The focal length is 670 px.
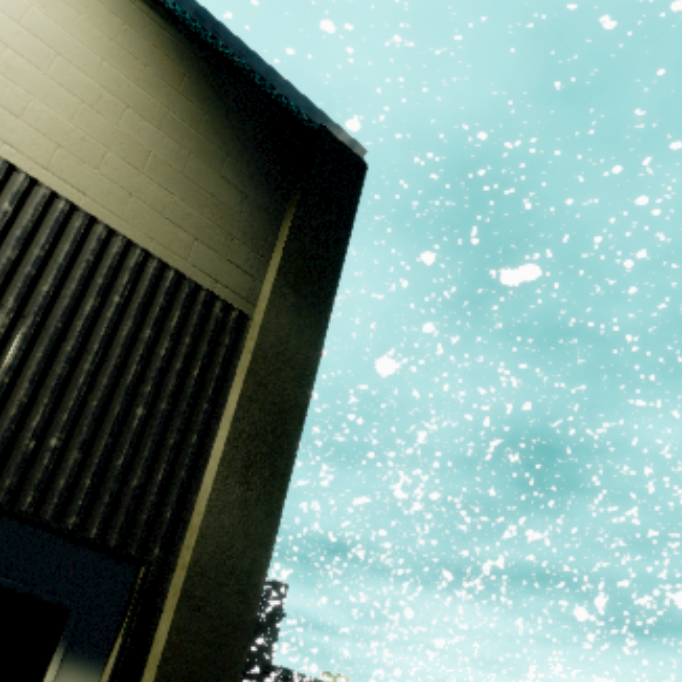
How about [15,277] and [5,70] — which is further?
[5,70]

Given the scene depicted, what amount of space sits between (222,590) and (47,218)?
3170mm

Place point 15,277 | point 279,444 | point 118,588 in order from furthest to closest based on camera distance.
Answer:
1. point 279,444
2. point 15,277
3. point 118,588

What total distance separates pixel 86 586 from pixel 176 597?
2.13 ft

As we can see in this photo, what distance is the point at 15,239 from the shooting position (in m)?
5.04

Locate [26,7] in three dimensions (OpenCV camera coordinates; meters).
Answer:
(-2.61, -2.64, 5.92)

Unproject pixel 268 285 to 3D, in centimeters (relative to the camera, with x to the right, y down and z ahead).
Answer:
(-70, -45, 637)

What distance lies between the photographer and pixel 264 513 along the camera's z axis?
5.31m

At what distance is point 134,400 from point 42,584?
1550 millimetres

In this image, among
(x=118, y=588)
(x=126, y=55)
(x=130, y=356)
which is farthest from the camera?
(x=126, y=55)

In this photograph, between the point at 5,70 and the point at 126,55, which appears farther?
the point at 126,55

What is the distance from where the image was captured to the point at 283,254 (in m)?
6.55

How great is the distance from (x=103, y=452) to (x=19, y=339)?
3.27 feet

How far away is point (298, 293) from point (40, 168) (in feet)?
7.84

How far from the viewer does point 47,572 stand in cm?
434

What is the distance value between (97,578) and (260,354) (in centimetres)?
234

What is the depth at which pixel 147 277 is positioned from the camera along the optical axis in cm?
568

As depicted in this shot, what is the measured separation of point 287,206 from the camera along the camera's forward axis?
7.11 m

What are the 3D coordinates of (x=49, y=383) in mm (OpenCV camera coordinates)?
(-2142, 338, 4766)

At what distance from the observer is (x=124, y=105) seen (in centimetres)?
621

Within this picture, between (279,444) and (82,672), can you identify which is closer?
(82,672)

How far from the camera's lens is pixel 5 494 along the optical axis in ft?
14.0

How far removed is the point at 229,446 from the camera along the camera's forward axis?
5333 mm
